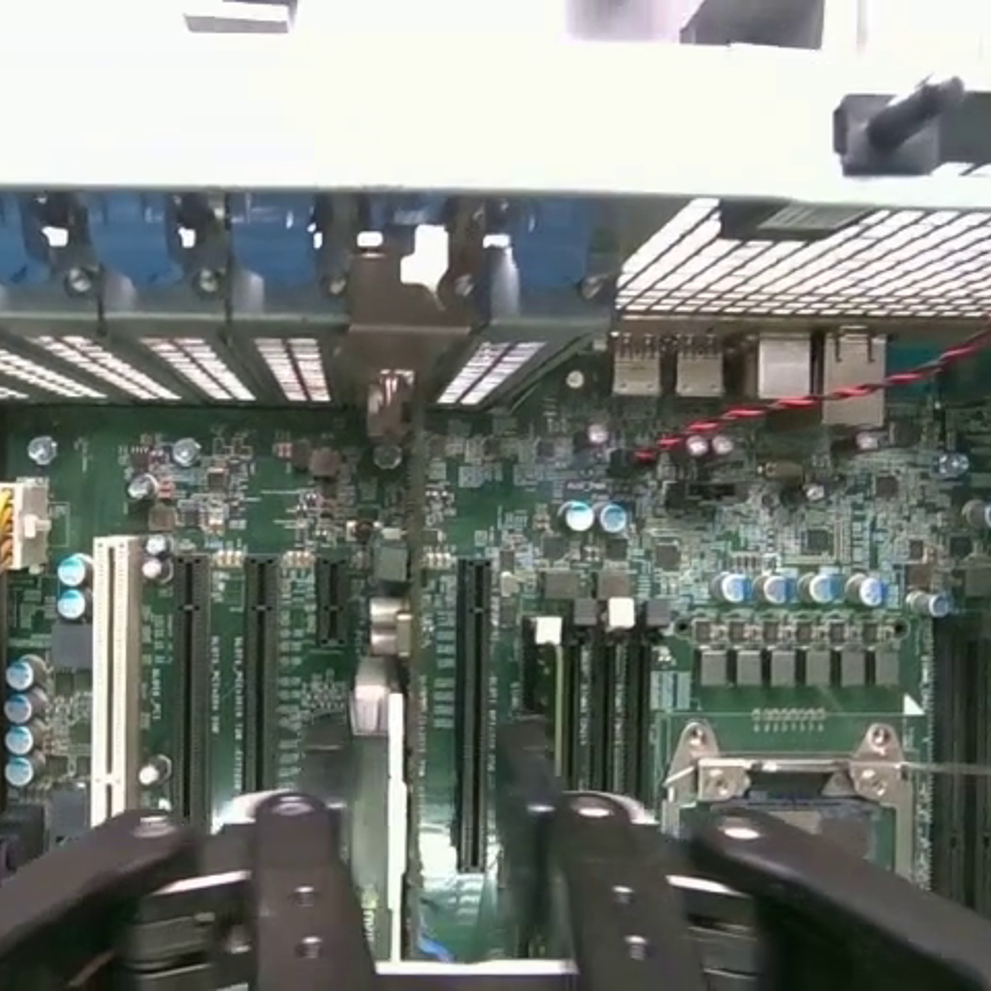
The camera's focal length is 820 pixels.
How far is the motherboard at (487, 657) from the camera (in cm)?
24.4
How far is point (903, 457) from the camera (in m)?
0.243
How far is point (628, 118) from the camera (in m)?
0.090
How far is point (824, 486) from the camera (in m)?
0.241
